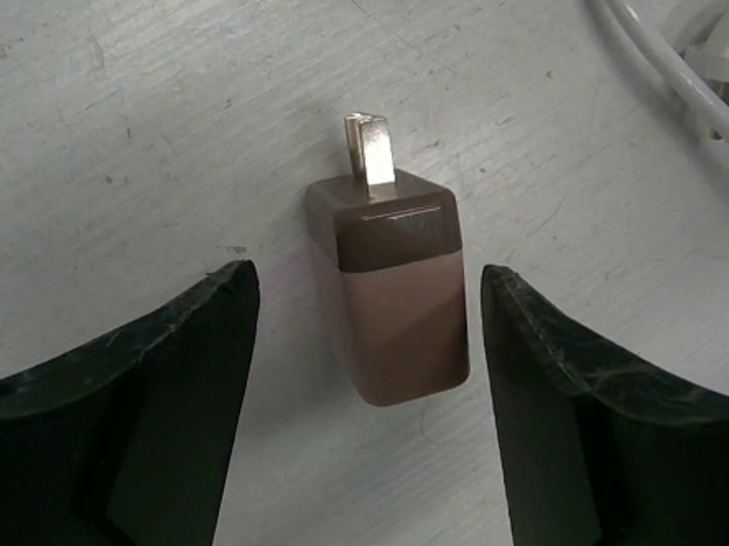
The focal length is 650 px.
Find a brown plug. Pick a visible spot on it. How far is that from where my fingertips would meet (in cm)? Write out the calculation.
Where the fingertips would meet: at (367, 279), depth: about 14.9 cm
Brown plug: at (382, 224), depth: about 13.1 cm
Forward = object depth - fingertip depth = 13.1 - 14.9 = -1.8 cm
Right of the fingertips: about 0.4 cm
Down from the fingertips: about -1.3 cm
Total distance = sqrt(forward^2 + right^2 + down^2) = sqrt((-1.8)^2 + 0.4^2 + (-1.3)^2) = 2.3 cm
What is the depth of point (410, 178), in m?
0.15
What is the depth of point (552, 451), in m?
0.08
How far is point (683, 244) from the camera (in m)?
0.20
